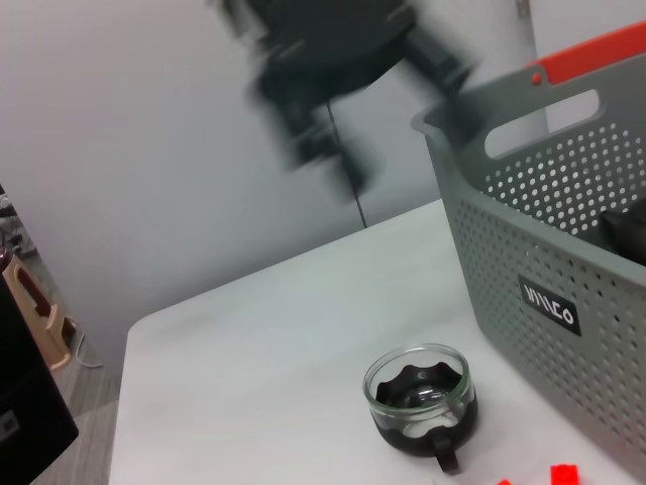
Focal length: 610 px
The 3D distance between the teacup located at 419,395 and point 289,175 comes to 39.4 centimetres.
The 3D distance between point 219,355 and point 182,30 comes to 35.8 centimetres.
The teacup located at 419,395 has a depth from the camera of 45.5 centimetres.
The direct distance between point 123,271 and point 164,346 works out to 14.4 centimetres.
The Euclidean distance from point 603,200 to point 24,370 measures 64.2 centimetres.
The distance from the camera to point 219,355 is 62.4 centimetres.
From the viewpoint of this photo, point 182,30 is 68.2 centimetres away.
